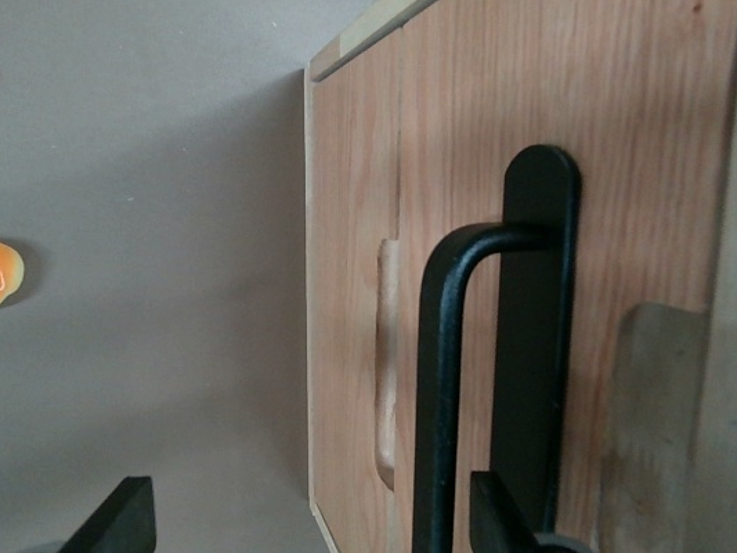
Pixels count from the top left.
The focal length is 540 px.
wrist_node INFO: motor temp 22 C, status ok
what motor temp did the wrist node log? 22 C
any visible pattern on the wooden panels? Yes, they have a streaky wood grain.
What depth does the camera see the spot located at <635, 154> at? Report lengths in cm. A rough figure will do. 12cm
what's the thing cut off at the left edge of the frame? It's a small, rounded orange object, only partly in view.
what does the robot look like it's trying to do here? probably pulling or pushing a handle
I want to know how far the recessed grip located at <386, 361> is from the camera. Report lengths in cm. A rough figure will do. 26cm
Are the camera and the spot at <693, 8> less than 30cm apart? yes
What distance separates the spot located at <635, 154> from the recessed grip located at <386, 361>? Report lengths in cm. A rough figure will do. 16cm
